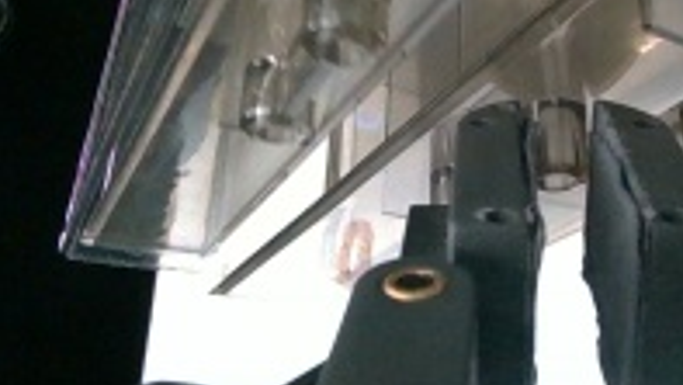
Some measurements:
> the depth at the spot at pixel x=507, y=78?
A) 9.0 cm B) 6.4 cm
A
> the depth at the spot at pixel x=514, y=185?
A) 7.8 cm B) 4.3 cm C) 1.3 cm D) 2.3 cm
A
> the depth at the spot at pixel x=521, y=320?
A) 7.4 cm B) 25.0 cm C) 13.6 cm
A
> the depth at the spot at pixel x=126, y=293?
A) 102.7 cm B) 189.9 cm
A
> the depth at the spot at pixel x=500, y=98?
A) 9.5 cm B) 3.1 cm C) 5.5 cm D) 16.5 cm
A
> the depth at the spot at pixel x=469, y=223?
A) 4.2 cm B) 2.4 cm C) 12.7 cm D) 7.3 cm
D
